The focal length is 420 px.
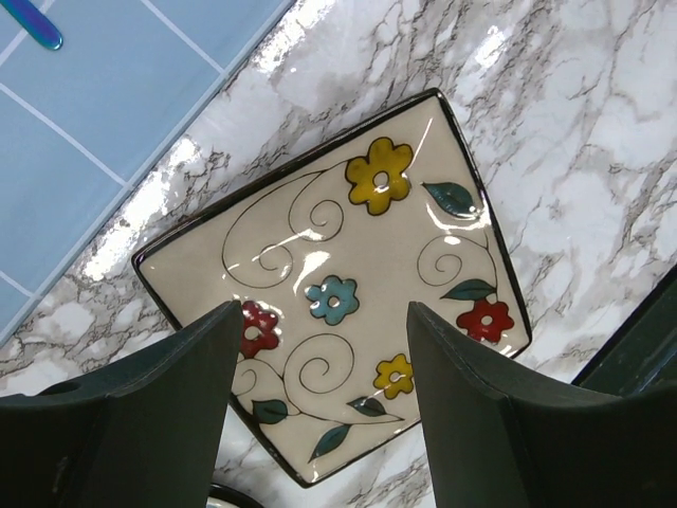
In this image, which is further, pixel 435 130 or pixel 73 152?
pixel 435 130

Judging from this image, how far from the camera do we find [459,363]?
0.089m

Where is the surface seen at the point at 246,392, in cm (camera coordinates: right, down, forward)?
(-6.2, 8.7, 27.0)

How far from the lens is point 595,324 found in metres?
0.365

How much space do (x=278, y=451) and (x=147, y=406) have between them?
233mm

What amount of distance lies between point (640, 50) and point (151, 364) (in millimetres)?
384

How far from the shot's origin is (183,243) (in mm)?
234

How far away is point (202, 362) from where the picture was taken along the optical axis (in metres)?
0.108

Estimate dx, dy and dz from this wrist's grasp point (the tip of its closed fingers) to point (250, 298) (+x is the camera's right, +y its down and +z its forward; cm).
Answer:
(-5.1, 0.6, 11.3)

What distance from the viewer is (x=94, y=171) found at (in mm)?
226

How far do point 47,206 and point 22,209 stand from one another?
12 millimetres

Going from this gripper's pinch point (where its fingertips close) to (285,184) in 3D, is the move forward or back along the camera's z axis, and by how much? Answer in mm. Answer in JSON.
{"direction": "forward", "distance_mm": 91}

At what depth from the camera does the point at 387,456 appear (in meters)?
0.341

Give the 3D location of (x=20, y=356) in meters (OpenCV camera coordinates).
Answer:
(-0.192, 0.058, 0.245)

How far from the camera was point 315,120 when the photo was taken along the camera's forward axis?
0.839 feet

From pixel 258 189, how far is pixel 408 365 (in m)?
0.169

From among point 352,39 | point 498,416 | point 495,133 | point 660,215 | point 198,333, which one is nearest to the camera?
point 498,416

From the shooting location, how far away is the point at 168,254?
9.17 inches

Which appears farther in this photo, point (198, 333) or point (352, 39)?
point (352, 39)

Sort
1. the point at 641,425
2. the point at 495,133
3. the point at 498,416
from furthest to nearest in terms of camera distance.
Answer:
the point at 495,133 → the point at 498,416 → the point at 641,425

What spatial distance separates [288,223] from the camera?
0.832 ft

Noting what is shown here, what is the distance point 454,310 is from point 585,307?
0.138 m

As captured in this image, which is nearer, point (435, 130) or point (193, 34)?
point (193, 34)

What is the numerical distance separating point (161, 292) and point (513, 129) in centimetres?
25.9

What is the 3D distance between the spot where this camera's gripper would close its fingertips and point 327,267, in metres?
0.122

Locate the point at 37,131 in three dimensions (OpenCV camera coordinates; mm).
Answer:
(-161, -67, 217)

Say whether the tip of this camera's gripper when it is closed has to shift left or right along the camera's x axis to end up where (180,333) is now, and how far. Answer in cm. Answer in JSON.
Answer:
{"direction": "left", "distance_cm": 3.7}
